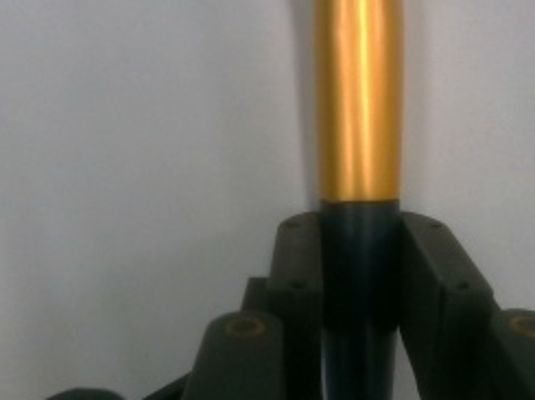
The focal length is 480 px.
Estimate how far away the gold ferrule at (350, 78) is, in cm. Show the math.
True span ≈ 1.4 cm
Endpoints: (317, 78), (400, 78)
Apparent span = 400 − 317 = 83 px
Depth = focal length × true span ÷ apparent span = 480 × 1.4 ÷ 83 = 8.1 cm
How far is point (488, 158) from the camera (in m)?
0.11
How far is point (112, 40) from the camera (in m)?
0.10
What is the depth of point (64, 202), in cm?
10.7
